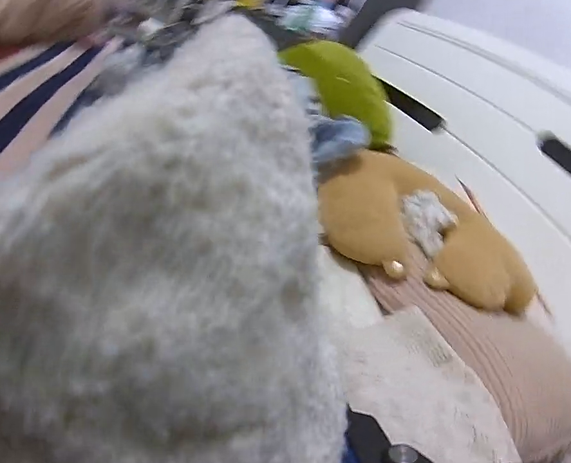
**Question:** Estimate depth: pixel <2, 84>.
**Answer:** 43.4 centimeters.

**Question:** closest to cam between pixel <403, 5> and pixel <481, 85>?
**Answer:** Pixel <481, 85>.

**Question:** i need the depth for pixel <55, 112>
**Answer:** 44.8 centimeters.

**Question:** Between pixel <430, 152> and pixel <91, 95>, which is further from where the shot was taken?
**Answer:** Pixel <430, 152>.

**Question:** What depth would a depth sensor at the camera report for pixel <102, 354>?
**Answer:** 5.1 centimeters.

